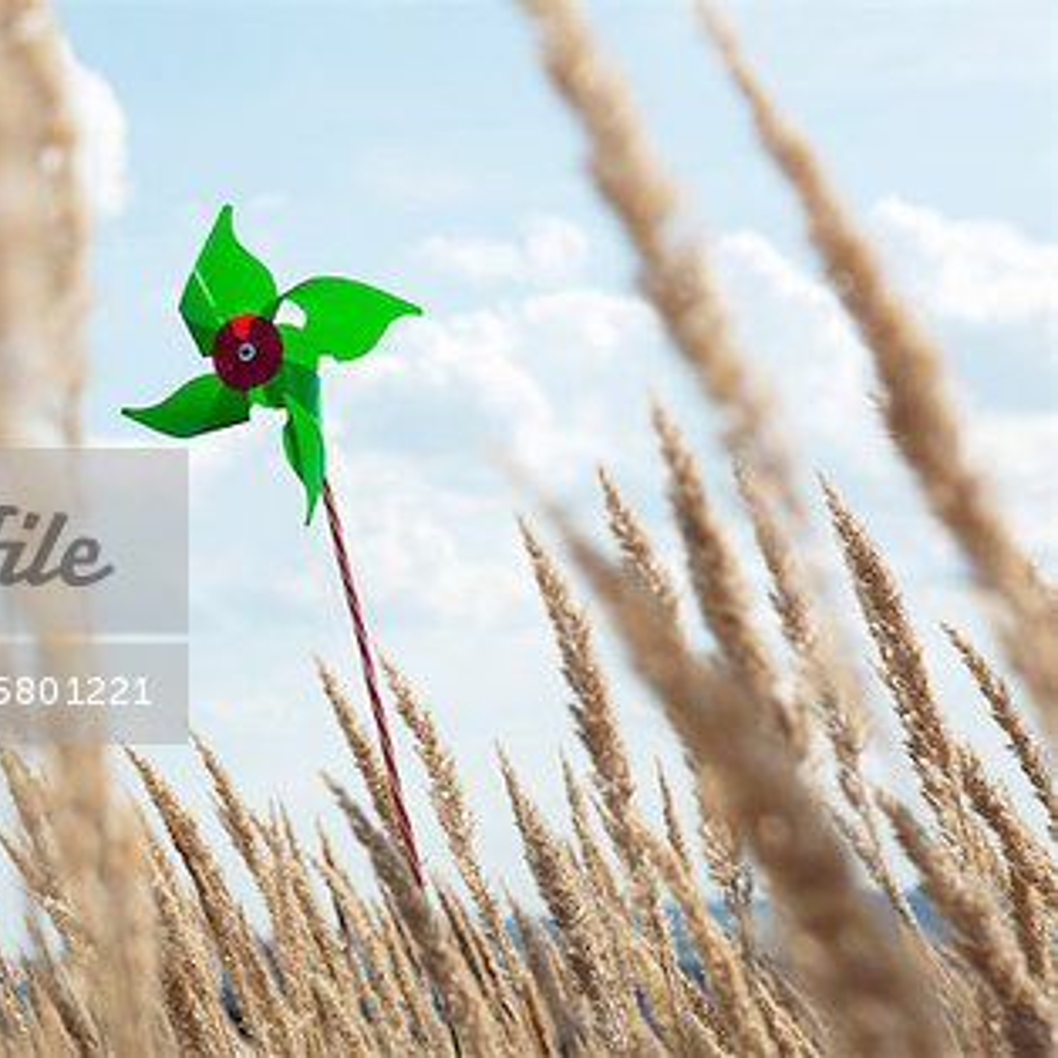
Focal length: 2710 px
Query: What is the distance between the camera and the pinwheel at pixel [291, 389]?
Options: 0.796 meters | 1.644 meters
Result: 1.644 meters
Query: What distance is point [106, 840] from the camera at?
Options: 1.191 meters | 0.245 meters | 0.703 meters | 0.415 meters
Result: 0.703 meters
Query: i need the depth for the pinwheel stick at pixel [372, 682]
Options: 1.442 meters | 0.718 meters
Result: 1.442 meters
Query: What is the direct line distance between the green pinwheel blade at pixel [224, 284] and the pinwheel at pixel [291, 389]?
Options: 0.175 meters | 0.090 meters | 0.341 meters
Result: 0.090 meters
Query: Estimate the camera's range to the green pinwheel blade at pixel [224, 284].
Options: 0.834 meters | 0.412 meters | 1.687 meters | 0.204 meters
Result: 1.687 meters
